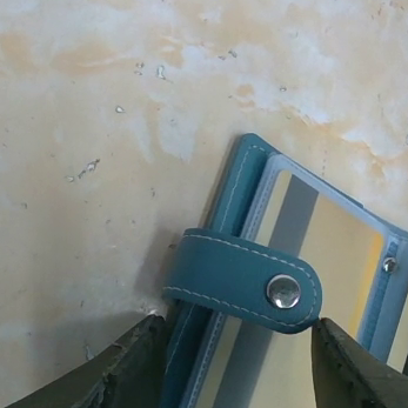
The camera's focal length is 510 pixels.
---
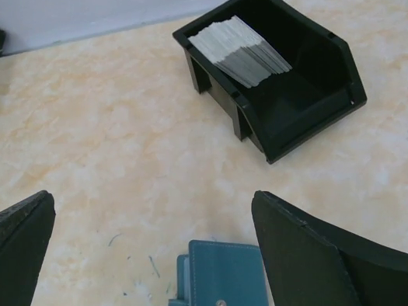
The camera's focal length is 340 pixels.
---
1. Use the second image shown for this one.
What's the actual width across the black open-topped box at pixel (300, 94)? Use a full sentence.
Side to side, the width of the black open-topped box at pixel (300, 94) is about 13.7 centimetres.
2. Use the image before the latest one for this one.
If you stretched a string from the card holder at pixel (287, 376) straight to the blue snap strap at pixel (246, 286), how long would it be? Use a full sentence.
The card holder at pixel (287, 376) and the blue snap strap at pixel (246, 286) are 4.0 centimetres apart.
